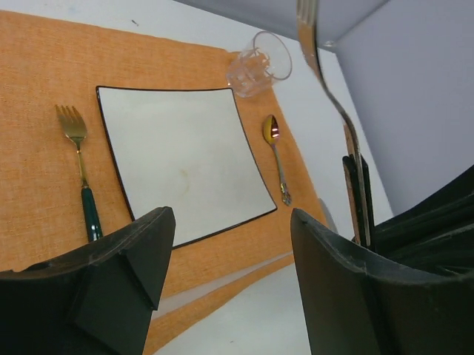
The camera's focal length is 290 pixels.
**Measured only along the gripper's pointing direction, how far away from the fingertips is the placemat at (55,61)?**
I'd say 23.3cm.

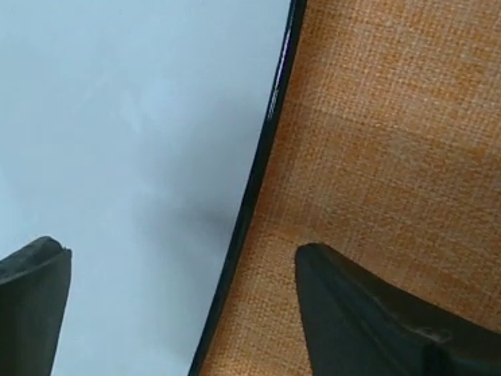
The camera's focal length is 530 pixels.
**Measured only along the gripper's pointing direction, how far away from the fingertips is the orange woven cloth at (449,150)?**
I'd say 1.9cm.

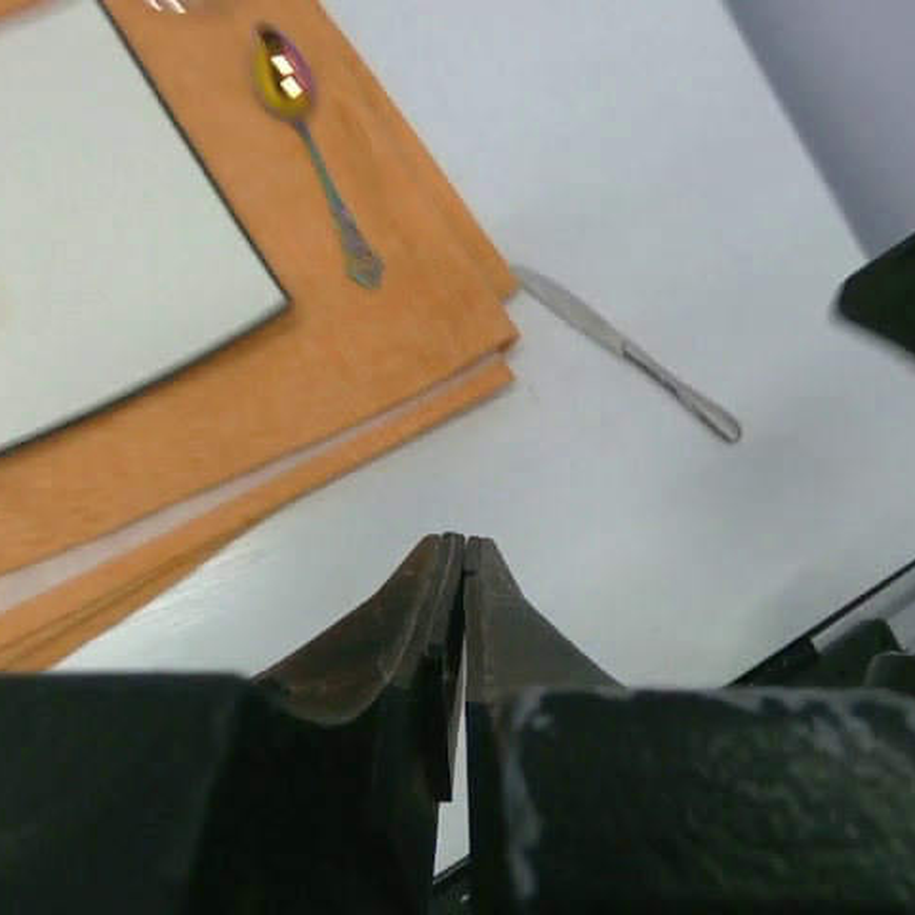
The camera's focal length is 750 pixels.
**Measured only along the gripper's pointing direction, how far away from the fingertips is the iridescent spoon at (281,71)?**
I'd say 36.0cm.

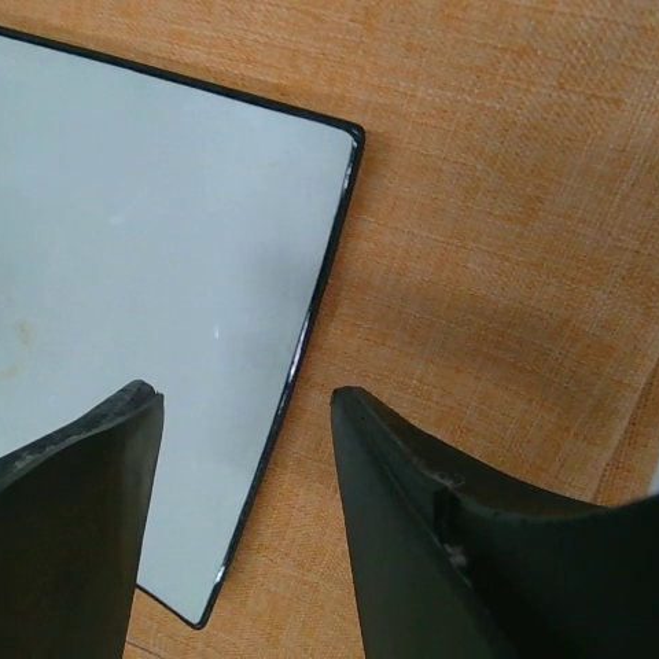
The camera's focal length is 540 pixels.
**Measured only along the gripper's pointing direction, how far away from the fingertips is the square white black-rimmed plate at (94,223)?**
I'd say 9.3cm.

